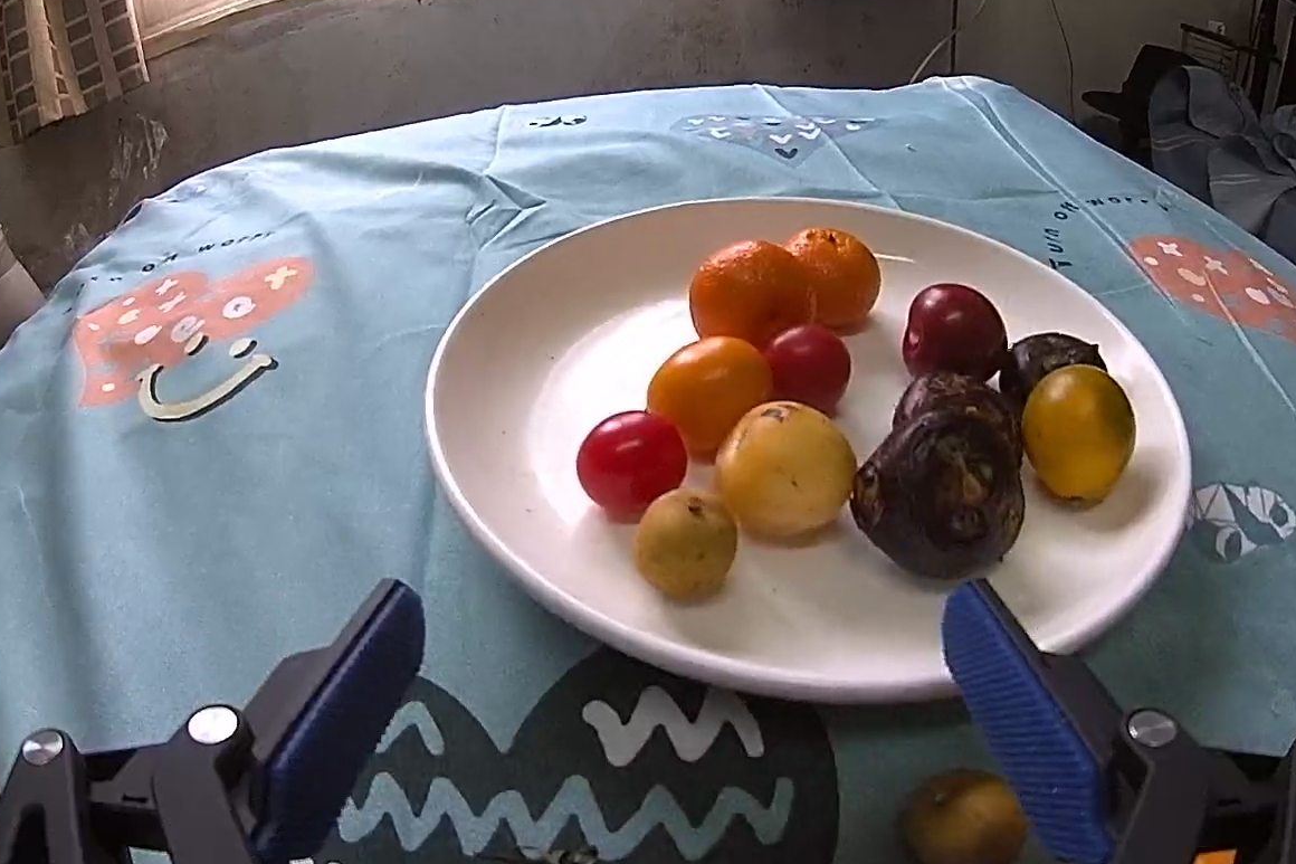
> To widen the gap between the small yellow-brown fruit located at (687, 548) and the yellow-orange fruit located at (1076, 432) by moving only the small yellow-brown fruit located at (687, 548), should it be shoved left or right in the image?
Left.
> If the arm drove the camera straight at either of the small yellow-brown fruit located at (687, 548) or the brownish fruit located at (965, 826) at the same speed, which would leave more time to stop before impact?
The small yellow-brown fruit.
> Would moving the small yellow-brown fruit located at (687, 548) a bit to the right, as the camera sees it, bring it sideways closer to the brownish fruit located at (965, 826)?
Yes.
